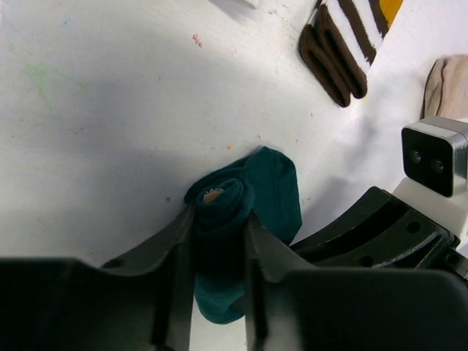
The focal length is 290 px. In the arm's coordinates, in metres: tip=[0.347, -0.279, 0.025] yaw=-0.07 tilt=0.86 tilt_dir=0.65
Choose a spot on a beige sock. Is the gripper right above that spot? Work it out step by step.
Beige sock: at (446, 83)
Where the gripper would land: (205, 202)
Gap right in the picture ≈ 0.301 m
Gap up in the picture ≈ 0.059 m
Picture right, in the arm's axes = (cos(yaw), sin(yaw)) = (cos(-0.07), sin(-0.07)) = (0.998, -0.070)
Picture up, in the arm's axes = (-sin(yaw), cos(yaw)) = (0.070, 0.998)
Move = gap right × picture right + gap up × picture up = 0.301 × (0.998, -0.070) + 0.059 × (0.070, 0.998) = (0.305, 0.038) m
New position = tip + move = (0.347, -0.279) + (0.305, 0.038) = (0.652, -0.241) m
Distance to move = √(0.305² + 0.038²) = 0.307 m
Lined up (within 0.02 m)? 0.307 ≥ 0.02, so no
